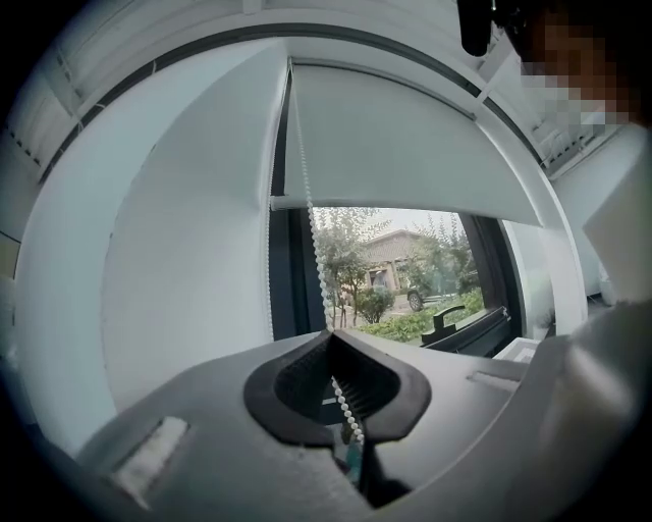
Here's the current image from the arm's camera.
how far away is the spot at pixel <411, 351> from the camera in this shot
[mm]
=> I'd estimate 68 millimeters.
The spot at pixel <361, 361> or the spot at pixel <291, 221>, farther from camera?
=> The spot at pixel <291, 221>, I'd say.
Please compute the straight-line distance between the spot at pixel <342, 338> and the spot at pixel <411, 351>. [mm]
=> About 41 millimeters.
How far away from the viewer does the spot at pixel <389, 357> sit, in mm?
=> Around 66 millimeters.
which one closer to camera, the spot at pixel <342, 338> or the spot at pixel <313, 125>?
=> Looks like the spot at pixel <342, 338>.
